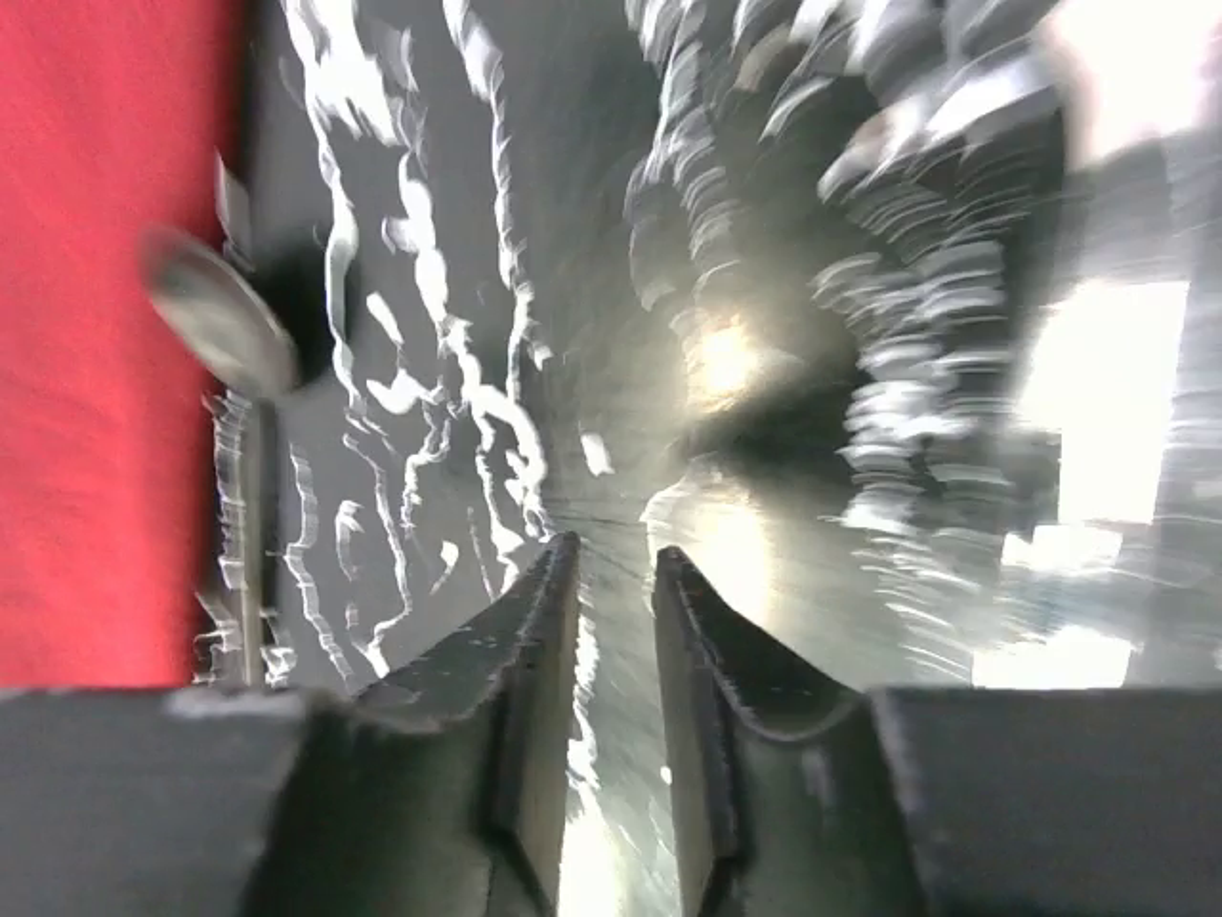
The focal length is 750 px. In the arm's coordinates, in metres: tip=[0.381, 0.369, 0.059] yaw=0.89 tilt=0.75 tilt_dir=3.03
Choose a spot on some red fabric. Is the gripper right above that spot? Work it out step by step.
Red fabric: at (117, 86)
Going straight down, the gripper lands at: (681, 511)
Error right in the picture ≈ -0.170 m
Error up in the picture ≈ 0.110 m
Picture right, in the arm's axes = (cos(yaw), sin(yaw)) = (cos(0.89), sin(0.89)) = (0.629, 0.777)
Picture up, in the arm's axes = (-sin(yaw), cos(yaw)) = (-0.777, 0.629)
Move = error right × picture right + error up × picture up = -0.170 × (0.629, 0.777) + 0.110 × (-0.777, 0.629) = (-0.192, -0.063) m
Goal = tip + move = (0.381, 0.369) + (-0.192, -0.063) = (0.189, 0.306) m
Length of the move = √((-0.192)² + (-0.063)²) = 0.202 m
Lined up (within 0.02 m)? 0.202 ≥ 0.02, so no
